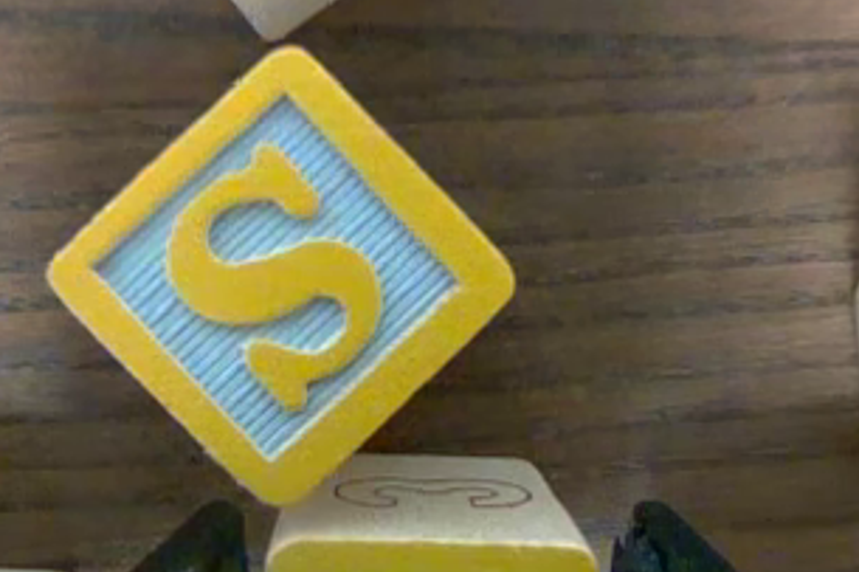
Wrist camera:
Sliding the yellow letter block at (x=285, y=277) straight sideways out of the frame, which way is the longer trip, left or right? Right.
To protect a centred gripper from the yellow letter block at (x=285, y=277), on which side should a bumper pad go, left or right? Left.
